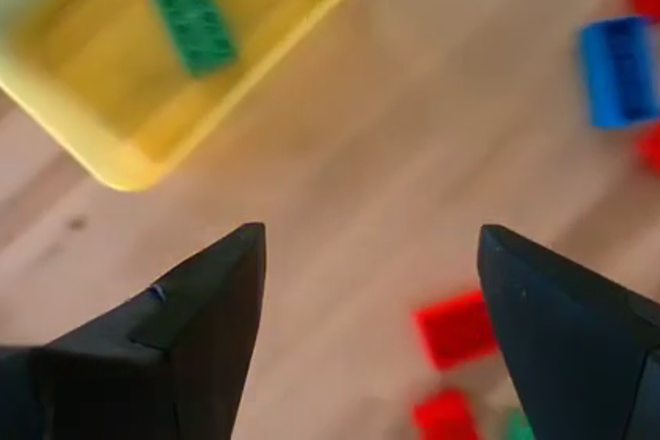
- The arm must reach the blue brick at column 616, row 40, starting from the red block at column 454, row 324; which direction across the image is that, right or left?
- right
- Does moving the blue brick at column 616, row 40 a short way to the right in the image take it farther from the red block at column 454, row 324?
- yes
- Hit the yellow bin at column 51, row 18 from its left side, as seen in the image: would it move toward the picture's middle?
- yes
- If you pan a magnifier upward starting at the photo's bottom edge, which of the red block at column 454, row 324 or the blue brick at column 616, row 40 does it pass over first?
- the red block
